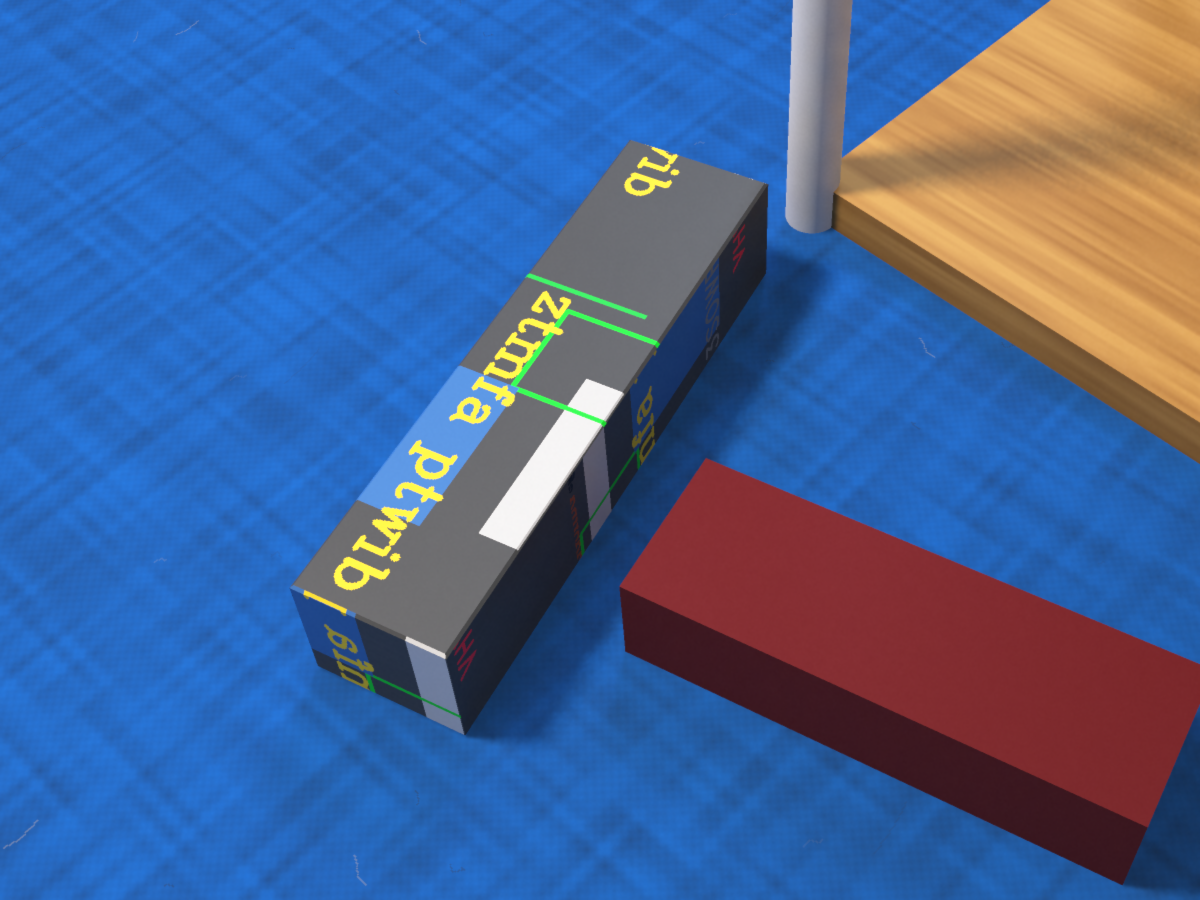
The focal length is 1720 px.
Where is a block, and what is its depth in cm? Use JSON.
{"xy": [914, 665], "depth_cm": 40.1}
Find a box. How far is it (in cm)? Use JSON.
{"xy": [534, 437], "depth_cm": 44.0}
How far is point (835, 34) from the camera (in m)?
0.473
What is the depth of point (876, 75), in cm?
57.6
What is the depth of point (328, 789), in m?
0.425
